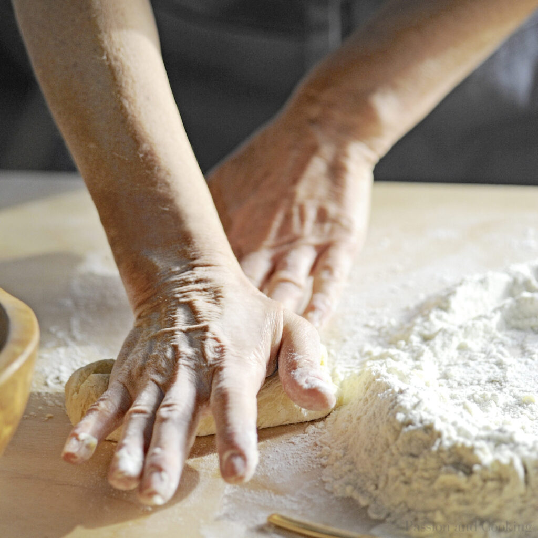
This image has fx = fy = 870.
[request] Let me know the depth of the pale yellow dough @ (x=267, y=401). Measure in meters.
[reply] 0.552 m.
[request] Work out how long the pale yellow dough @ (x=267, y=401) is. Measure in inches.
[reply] 6.7 in.
